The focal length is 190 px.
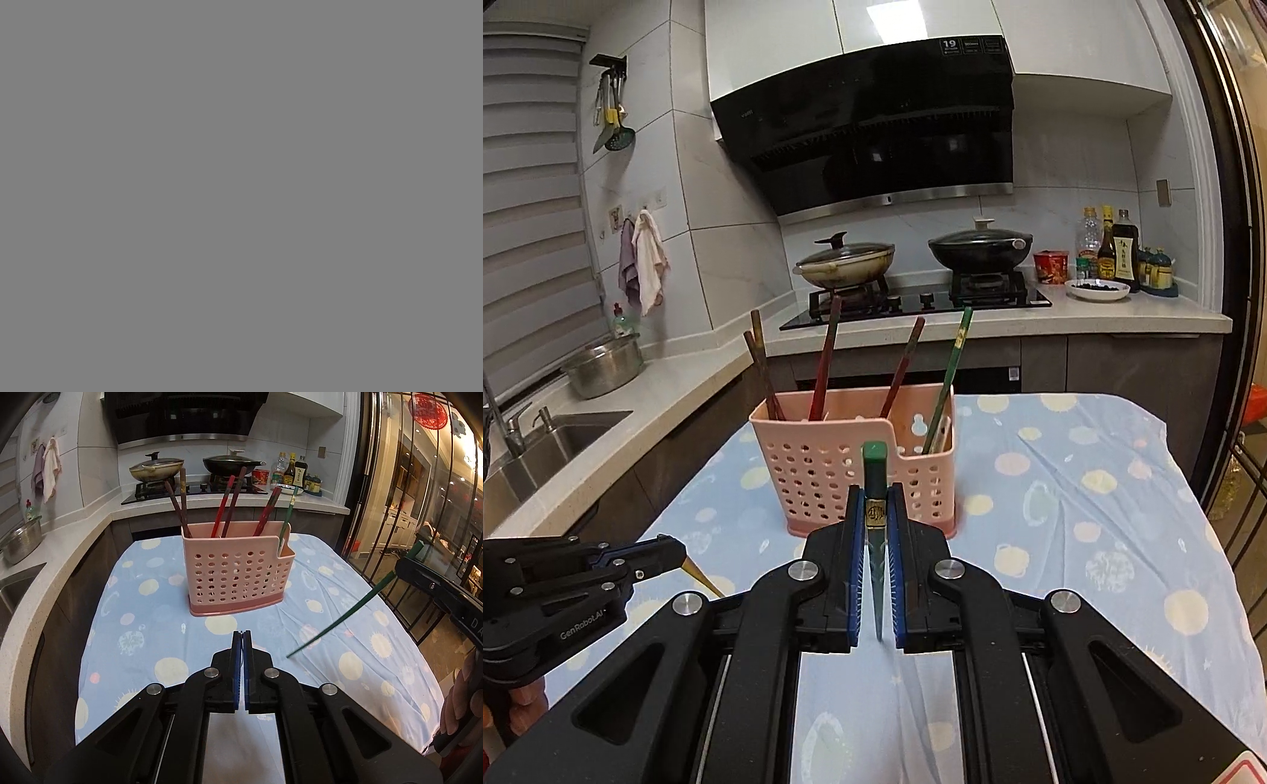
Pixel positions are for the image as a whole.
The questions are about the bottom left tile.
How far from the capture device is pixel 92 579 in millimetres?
496

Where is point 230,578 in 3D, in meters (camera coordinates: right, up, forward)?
(-0.017, 0.014, 0.289)

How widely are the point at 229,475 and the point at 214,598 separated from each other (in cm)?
90.3

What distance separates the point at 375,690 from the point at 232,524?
1.245ft

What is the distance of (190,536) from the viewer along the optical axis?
275 mm

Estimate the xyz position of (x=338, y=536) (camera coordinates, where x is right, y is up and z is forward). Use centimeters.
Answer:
(66.2, 35.2, 111.5)

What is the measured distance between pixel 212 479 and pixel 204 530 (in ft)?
3.108

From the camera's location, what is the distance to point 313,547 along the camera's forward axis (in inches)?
23.26

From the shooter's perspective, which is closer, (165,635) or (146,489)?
(165,635)

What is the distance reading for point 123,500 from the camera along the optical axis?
76.8cm

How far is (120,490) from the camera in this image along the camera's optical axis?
3.187 ft

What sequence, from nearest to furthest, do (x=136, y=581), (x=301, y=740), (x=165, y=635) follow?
(x=301, y=740) < (x=165, y=635) < (x=136, y=581)

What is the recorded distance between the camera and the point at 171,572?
0.407 m

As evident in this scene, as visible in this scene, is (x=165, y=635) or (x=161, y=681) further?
(x=165, y=635)

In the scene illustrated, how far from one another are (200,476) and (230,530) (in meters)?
1.117

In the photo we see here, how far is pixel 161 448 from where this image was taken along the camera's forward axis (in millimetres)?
916

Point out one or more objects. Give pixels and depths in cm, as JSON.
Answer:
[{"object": "pink plastic basket", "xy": [238, 573], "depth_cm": 28.5}]

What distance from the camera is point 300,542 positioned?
60.1 cm
